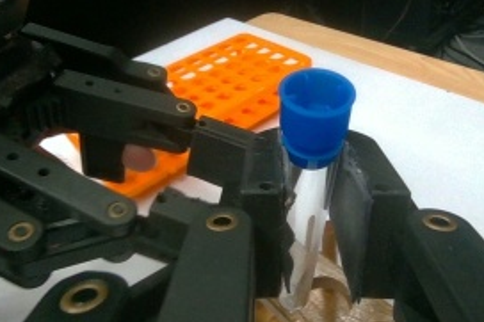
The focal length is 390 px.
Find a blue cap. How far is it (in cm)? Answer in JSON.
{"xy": [315, 93], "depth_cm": 7.3}
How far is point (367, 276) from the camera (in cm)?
7.7
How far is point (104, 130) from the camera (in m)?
0.148
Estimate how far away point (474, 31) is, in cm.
191.7
